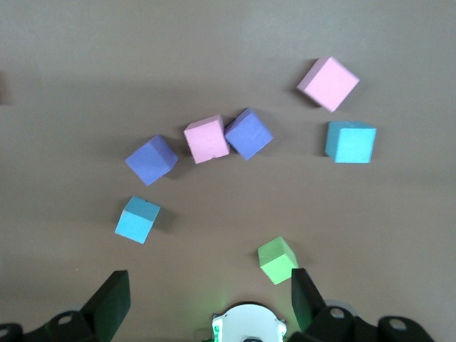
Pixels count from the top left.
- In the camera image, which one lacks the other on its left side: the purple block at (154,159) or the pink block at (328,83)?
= the purple block
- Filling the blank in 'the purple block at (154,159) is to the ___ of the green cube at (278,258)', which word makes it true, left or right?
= left
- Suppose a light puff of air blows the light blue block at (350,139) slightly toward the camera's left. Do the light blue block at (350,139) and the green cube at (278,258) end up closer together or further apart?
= closer together
